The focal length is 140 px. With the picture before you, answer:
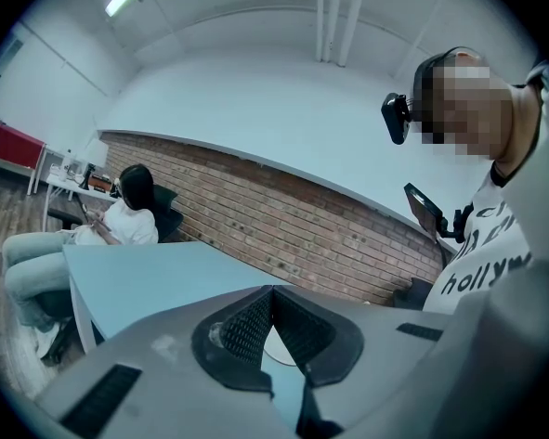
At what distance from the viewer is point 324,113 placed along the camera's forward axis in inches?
33.41

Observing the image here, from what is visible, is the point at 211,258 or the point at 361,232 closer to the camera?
the point at 211,258

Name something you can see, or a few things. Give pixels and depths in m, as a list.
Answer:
- brick wall (323,231): 0.894 m

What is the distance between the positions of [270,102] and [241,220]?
0.928 metres

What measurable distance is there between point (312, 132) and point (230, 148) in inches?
22.17

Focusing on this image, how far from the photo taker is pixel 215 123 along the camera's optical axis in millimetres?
894

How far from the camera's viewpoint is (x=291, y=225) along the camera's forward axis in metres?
0.913

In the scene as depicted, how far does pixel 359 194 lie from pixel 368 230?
11.12 inches

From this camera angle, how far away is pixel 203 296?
39.0 centimetres

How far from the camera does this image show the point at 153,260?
0.417m

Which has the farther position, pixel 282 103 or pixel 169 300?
pixel 282 103

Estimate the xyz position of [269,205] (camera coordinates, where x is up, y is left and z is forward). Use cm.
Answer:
(9.4, 3.1, 93.6)

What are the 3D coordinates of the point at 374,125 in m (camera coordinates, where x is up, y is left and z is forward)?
(0.710, -0.768, 0.815)

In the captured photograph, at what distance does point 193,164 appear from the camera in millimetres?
1013

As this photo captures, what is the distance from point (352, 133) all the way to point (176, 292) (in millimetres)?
1274

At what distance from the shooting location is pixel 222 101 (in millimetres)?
918

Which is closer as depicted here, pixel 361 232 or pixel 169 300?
pixel 169 300

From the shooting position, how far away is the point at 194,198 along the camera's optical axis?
38.50 inches
